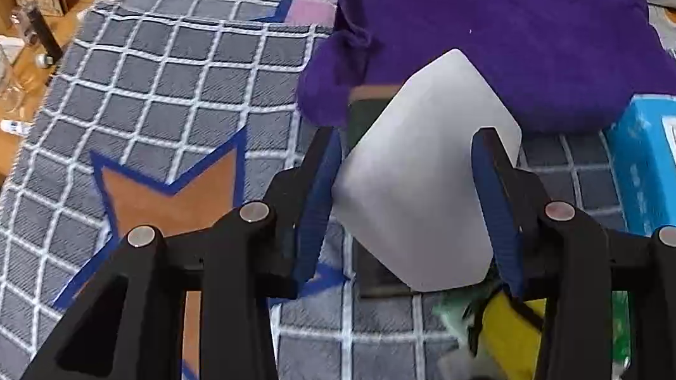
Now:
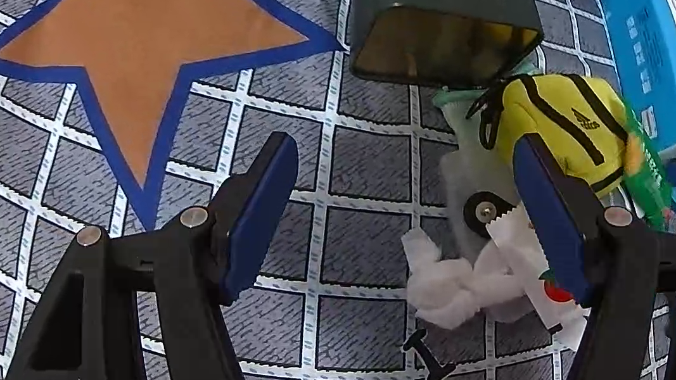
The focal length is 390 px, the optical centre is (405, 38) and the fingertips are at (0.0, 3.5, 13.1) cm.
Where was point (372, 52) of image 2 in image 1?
[376, 278]
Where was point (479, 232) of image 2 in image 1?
out of view
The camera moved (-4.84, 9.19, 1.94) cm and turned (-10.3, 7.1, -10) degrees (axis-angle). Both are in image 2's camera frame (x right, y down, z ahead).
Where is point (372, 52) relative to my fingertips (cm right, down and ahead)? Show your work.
Match in image 1: (376, 278)
Lens distortion: too large to triangulate
Depth ≈ 17.6 cm
Right of the camera = (x - centre x) · depth / focal length = (372 - 405) · 17.6 / 390 = -1.5 cm
Down from the camera = (y - centre y) · depth / focal length = (52 - 38) · 17.6 / 390 = 0.6 cm
From the fingertips = (right, down, depth) - fingertips = (-1.5, 0.6, 17.6) - (0.0, 3.5, 13.1) = (-1.5, -2.9, 4.5) cm
Would closing now pinch that exact spot? no
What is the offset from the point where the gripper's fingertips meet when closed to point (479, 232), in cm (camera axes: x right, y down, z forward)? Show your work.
Match in image 1: out of view, so can't triangulate
Depth ≈ 16.0 cm
Right of the camera ≈ 3.4 cm
Down from the camera ≈ 8.8 cm
From the fingertips = (right, down, depth) - fingertips = (3.4, 8.8, 16.0) - (0.0, 3.5, 13.1) = (3.4, 5.3, 2.9) cm
Would closing now pinch that exact spot? no
